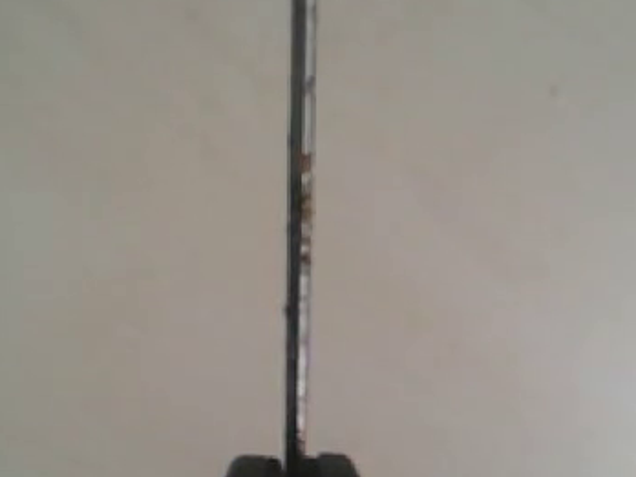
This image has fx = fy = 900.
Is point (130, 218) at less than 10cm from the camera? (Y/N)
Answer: N
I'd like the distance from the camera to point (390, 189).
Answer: approx. 24.8cm
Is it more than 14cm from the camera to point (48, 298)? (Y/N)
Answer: Y
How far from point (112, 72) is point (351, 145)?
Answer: approx. 6.5cm
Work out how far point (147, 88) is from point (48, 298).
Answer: approx. 6.2cm
